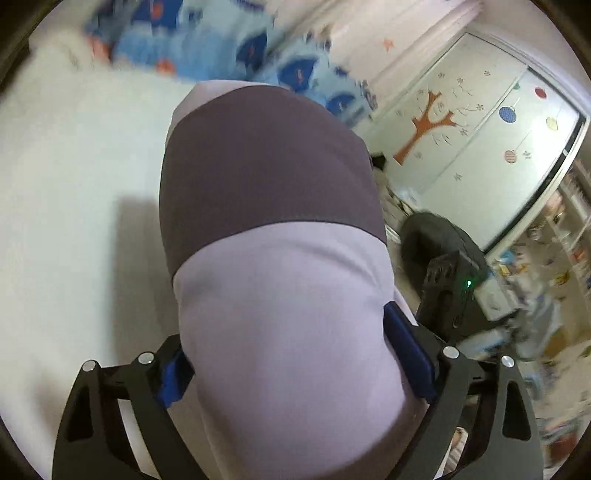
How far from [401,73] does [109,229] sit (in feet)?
5.47

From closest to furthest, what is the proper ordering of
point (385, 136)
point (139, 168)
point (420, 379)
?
point (420, 379), point (139, 168), point (385, 136)

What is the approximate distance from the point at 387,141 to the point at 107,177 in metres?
1.73

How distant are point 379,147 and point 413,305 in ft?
4.76

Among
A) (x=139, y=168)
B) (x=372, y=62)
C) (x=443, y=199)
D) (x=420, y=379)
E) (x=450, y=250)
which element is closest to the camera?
(x=420, y=379)

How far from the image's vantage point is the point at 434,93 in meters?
1.17

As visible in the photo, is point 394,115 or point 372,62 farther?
point 394,115

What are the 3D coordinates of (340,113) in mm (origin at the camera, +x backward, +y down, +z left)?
(-1205, -827, -269)

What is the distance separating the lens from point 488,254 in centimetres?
102.2

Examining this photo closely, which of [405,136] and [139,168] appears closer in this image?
[139,168]

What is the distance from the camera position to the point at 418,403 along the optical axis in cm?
6.8

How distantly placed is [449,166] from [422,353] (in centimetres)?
158.9

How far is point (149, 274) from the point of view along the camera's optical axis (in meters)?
0.23

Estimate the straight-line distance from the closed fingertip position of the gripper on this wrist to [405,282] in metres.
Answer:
0.46

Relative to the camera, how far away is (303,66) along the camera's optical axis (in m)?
0.80

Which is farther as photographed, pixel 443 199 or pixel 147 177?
pixel 443 199

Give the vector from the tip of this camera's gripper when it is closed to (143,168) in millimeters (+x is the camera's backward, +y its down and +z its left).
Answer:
(-188, -175, 272)

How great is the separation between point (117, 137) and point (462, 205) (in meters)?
1.67

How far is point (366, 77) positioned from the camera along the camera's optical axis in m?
1.02

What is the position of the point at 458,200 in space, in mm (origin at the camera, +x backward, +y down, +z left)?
(-1167, -302, -1041)

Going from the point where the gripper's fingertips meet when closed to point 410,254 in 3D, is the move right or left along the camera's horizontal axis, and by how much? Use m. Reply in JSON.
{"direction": "right", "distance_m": 0.266}

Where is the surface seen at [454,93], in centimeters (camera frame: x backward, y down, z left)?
(-105.7, -113.1, -115.8)

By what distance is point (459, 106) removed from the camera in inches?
41.70

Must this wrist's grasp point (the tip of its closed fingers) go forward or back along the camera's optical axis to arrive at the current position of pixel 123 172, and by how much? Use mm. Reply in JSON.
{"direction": "forward", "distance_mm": 152}

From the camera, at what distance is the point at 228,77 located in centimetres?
81.3

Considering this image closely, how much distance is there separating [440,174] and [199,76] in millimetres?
1509

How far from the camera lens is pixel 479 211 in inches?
42.00
